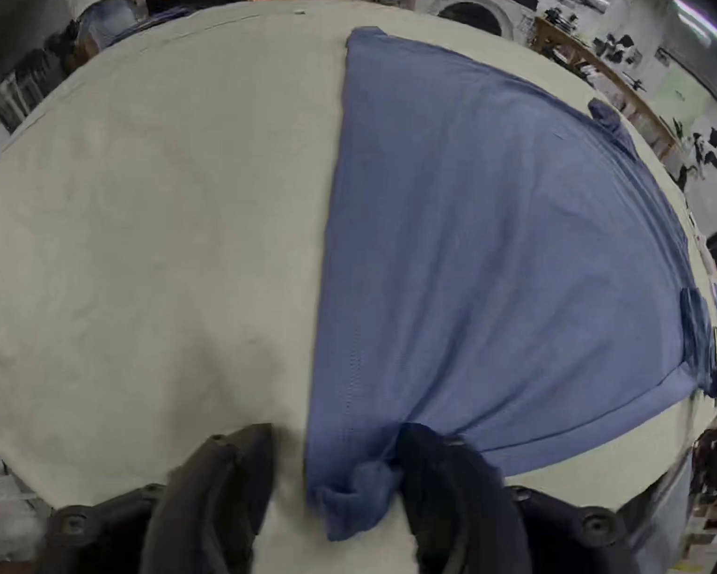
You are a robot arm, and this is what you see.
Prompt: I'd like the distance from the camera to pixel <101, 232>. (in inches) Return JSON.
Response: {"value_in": 5.0}

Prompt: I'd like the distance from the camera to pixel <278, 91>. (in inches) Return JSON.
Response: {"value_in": 7.2}

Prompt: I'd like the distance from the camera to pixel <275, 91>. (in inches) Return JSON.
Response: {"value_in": 7.1}

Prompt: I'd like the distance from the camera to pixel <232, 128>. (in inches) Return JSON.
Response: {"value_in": 6.4}

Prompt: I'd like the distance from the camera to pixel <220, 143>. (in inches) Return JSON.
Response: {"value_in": 6.2}

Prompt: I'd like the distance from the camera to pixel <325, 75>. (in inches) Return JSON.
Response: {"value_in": 7.8}

